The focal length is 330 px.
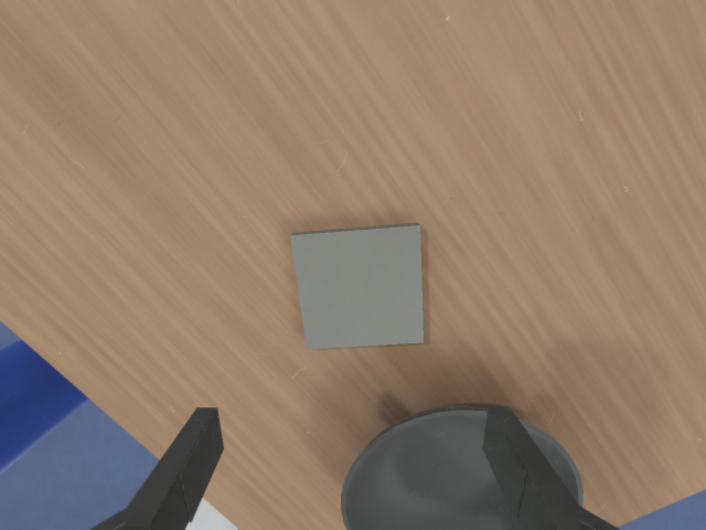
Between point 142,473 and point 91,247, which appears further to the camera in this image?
point 142,473

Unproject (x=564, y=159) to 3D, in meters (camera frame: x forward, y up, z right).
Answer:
(0.179, 0.058, 0.116)

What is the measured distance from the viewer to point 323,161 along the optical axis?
0.185 metres

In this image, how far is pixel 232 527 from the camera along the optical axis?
4.516 feet

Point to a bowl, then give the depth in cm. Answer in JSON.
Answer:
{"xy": [438, 475], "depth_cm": 24.2}

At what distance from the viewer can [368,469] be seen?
229 mm

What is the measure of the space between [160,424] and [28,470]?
1.950m

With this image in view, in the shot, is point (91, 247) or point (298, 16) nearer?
point (298, 16)

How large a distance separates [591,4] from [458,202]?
0.110m

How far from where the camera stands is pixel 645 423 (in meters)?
0.226

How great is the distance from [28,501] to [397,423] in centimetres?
225.2

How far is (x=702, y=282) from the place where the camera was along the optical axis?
19.6 centimetres

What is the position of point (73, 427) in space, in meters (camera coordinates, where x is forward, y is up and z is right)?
(1.372, -0.684, -1.175)

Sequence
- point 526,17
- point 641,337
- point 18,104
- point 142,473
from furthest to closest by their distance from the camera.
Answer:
point 142,473
point 641,337
point 18,104
point 526,17

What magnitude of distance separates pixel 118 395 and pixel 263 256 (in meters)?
0.157

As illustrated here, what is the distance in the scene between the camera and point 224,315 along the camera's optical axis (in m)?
0.215

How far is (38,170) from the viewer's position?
19.3 cm

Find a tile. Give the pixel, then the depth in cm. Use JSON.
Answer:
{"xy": [360, 285], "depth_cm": 19.5}

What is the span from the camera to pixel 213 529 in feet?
4.296
